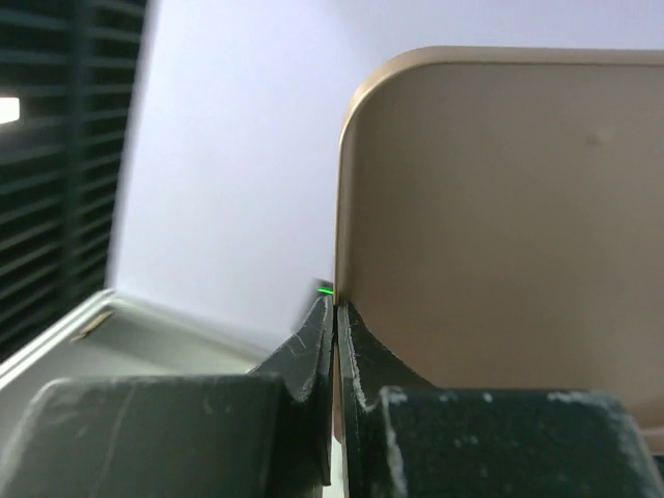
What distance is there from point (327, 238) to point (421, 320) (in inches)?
22.24

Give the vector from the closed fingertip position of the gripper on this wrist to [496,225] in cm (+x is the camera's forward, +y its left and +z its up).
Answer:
(0.2, -5.9, 2.9)

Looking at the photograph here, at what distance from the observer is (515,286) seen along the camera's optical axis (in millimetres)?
165

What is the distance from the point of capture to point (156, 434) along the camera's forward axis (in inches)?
1.23

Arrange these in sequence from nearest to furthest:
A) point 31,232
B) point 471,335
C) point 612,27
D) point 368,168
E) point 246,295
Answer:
point 368,168, point 471,335, point 612,27, point 246,295, point 31,232

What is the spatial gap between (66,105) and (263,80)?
182.8cm

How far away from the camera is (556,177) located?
14.3cm

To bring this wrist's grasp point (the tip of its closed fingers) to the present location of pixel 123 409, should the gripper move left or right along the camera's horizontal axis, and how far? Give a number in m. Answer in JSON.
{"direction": "left", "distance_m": 0.016}

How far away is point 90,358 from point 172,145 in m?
2.26

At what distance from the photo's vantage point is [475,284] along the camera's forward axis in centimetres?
16.2

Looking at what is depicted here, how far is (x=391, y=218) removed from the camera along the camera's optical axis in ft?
0.47

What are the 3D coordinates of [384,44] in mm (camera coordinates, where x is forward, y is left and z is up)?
(605, -66, 315)

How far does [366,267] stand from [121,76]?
264.7 cm

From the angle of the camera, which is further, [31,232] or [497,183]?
[31,232]

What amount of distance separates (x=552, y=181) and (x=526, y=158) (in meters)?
0.01

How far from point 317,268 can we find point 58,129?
74.41 inches

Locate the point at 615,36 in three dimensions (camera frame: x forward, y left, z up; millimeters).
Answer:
(576, -394, 312)

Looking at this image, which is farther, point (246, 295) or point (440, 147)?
point (246, 295)

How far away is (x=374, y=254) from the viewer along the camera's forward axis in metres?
0.15

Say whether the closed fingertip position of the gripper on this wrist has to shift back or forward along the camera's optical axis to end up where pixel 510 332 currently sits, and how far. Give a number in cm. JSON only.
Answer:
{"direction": "forward", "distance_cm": 2.4}

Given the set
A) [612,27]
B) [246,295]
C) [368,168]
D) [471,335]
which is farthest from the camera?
[246,295]

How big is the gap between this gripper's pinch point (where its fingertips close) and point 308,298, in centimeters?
61.9

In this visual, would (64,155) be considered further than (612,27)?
Yes

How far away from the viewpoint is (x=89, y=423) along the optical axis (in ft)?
0.10

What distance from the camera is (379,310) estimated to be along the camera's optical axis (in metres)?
0.16

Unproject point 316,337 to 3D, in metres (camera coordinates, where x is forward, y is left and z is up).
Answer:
(0.101, 0.006, -0.020)

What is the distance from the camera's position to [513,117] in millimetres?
128
